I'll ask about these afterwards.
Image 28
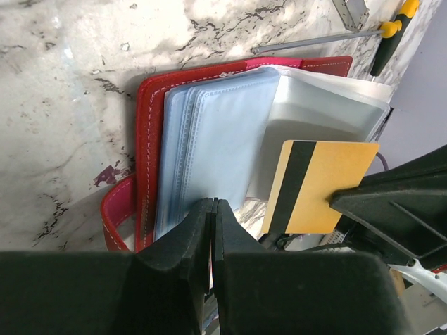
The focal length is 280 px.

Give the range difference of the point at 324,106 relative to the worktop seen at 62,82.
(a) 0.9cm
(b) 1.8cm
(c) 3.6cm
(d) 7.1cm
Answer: d
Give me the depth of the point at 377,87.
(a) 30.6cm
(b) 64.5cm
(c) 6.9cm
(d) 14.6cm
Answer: d
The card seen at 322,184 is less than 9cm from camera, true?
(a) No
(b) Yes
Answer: a
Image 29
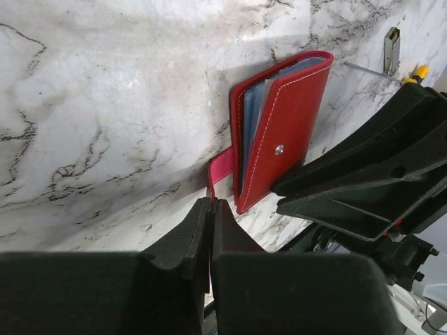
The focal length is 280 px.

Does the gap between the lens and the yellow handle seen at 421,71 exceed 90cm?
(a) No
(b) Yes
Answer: a
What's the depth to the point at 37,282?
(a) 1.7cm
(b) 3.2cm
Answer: b
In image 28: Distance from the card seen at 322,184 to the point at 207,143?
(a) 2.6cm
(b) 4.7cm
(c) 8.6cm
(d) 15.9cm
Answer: c
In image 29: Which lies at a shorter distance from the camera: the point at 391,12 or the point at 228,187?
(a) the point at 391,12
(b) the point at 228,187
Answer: b
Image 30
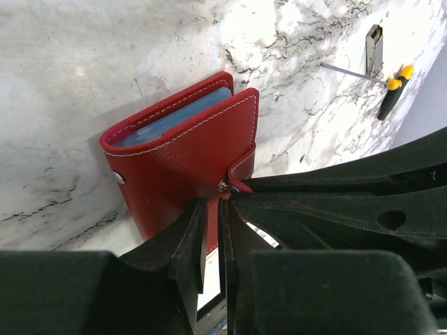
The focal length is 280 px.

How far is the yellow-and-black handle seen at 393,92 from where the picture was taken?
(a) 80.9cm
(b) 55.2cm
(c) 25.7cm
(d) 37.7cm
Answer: d
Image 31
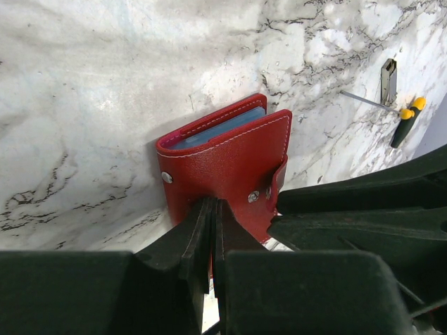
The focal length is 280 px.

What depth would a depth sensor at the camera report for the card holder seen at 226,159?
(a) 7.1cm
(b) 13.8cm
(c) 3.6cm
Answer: b
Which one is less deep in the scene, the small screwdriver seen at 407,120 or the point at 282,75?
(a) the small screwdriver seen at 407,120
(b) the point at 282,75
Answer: b
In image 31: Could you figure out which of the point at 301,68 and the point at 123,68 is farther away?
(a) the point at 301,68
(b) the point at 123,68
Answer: a
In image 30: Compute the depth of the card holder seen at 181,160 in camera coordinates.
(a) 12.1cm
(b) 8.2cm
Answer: a
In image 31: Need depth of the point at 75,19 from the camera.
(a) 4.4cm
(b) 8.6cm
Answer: b
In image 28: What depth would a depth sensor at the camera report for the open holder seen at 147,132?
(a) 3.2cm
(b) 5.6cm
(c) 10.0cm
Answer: c
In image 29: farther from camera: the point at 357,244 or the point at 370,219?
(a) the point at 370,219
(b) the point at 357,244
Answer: b
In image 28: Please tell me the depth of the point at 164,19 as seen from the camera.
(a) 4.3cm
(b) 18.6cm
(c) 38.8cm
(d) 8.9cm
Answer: d
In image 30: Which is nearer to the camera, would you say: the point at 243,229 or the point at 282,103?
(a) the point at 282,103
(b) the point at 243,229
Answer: b
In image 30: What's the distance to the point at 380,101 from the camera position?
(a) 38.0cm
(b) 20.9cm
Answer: a
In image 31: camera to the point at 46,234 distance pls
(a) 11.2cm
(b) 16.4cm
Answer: a
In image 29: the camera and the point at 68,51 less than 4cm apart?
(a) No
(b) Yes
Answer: a
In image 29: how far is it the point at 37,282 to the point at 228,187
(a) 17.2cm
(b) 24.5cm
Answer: a
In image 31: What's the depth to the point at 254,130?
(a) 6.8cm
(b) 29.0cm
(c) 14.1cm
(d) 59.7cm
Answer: c
